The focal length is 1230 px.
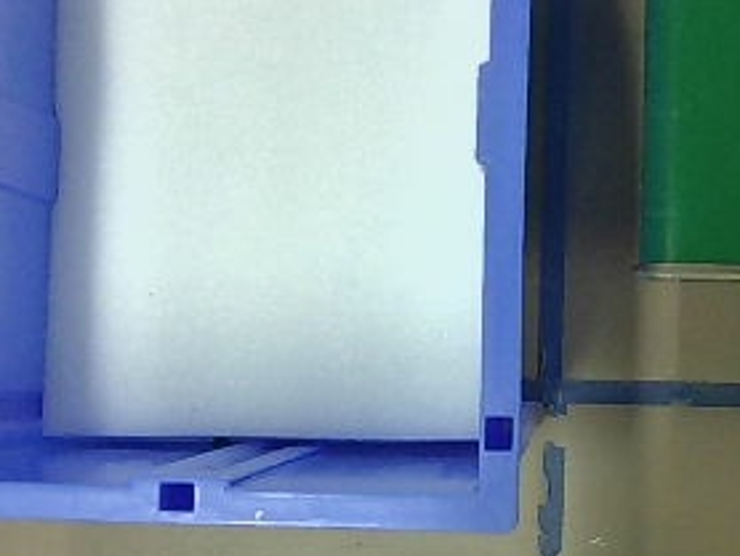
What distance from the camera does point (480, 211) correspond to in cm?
47.9

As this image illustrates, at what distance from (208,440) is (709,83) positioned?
0.761 ft

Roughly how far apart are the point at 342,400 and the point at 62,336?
0.11m

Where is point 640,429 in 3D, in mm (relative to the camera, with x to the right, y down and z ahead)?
(108, 61, 486)

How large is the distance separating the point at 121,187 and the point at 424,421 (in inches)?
5.86

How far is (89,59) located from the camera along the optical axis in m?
0.51

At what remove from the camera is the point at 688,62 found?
42.1 centimetres

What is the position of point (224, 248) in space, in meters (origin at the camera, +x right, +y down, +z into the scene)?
(-0.055, -0.011, 0.495)

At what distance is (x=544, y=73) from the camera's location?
50.0cm

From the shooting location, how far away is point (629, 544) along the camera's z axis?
48.4cm

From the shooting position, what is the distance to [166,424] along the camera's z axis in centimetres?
49.2

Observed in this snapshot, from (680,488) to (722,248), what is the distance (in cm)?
11.7

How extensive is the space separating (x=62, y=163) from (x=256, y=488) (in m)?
0.18

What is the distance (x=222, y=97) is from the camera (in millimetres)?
500

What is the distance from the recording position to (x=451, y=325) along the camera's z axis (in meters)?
0.48

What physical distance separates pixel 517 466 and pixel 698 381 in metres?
0.15

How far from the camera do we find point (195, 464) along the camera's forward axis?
0.44 meters

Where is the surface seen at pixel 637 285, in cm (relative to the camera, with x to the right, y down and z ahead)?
(10.7, 0.3, 49.0)
